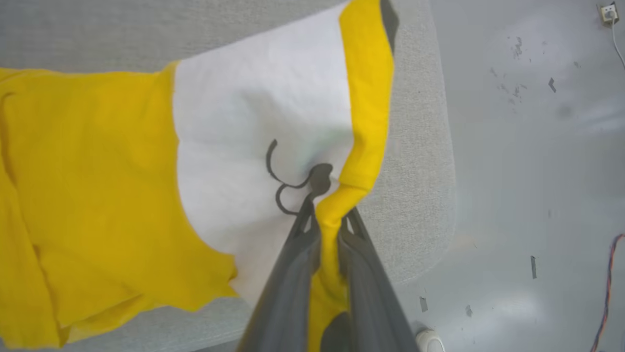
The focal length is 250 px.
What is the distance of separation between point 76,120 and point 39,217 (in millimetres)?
48

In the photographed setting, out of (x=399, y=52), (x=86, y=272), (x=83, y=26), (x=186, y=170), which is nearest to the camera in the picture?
(x=186, y=170)

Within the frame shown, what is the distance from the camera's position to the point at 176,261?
0.11 metres

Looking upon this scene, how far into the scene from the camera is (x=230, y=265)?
0.12 meters

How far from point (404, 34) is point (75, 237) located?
11.58 inches

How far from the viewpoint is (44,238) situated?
113 mm

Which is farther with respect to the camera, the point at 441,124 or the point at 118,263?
the point at 441,124

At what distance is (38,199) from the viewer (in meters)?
0.11

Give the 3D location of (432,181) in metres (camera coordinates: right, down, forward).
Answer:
(0.121, 0.005, 0.252)

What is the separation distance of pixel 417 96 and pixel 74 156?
264 mm

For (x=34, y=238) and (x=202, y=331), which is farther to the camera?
(x=202, y=331)

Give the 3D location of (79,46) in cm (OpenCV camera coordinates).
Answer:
(-14.3, -7.9, 15.1)

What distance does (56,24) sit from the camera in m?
0.15

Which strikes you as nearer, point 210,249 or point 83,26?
point 210,249

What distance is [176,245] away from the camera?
111 mm

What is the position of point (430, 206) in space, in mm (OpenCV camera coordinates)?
(118, 31, 251)

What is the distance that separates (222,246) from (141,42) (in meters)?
0.15

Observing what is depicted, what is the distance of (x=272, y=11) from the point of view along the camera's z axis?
198 millimetres

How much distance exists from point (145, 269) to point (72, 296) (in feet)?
0.13

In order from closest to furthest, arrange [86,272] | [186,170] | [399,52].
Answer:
[186,170] < [86,272] < [399,52]

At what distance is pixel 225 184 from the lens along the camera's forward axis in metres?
0.10

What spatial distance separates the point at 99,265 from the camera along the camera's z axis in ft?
0.36

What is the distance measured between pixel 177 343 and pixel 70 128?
151 mm
